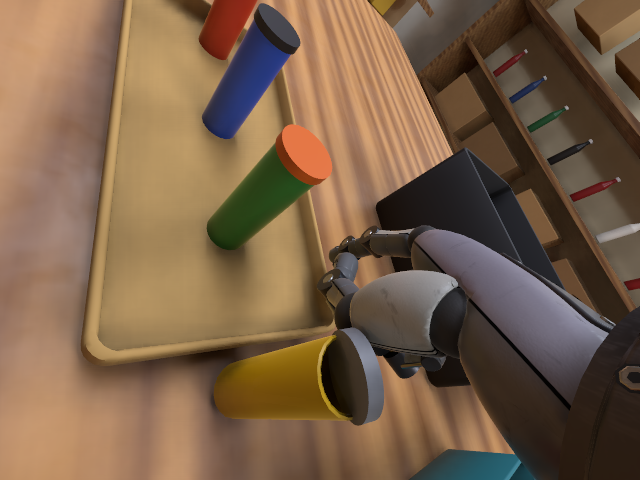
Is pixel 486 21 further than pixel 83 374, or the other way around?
pixel 486 21

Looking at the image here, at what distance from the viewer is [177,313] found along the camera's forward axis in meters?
0.14

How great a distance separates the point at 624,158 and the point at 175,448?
126.78 inches

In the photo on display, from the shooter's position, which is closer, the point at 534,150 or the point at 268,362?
the point at 268,362

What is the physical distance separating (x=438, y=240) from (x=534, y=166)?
320.1 cm

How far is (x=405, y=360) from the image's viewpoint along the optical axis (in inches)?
4.55

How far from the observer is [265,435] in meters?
0.15

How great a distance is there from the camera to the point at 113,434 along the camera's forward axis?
0.11 metres

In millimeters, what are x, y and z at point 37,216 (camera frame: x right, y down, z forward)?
(-124, -10, 122)

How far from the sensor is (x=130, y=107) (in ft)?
0.55

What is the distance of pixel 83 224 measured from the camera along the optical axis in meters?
0.13

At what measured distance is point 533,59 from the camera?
2.67 meters

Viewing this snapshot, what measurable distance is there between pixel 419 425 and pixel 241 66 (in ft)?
0.95

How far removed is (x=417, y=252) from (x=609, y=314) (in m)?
2.99

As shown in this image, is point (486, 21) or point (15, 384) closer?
point (15, 384)

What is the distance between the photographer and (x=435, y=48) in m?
3.52

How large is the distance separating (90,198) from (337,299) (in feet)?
0.43

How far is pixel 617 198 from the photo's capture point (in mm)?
2147

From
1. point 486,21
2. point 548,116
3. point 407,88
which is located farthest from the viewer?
point 486,21

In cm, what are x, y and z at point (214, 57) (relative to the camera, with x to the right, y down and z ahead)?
(-9.1, -15.7, 24.0)

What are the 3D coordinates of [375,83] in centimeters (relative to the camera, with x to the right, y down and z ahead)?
(10.6, -30.0, 53.5)

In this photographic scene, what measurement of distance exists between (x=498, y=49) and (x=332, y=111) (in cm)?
364.4

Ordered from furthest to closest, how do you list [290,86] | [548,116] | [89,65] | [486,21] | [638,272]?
[486,21] > [548,116] > [638,272] > [290,86] > [89,65]
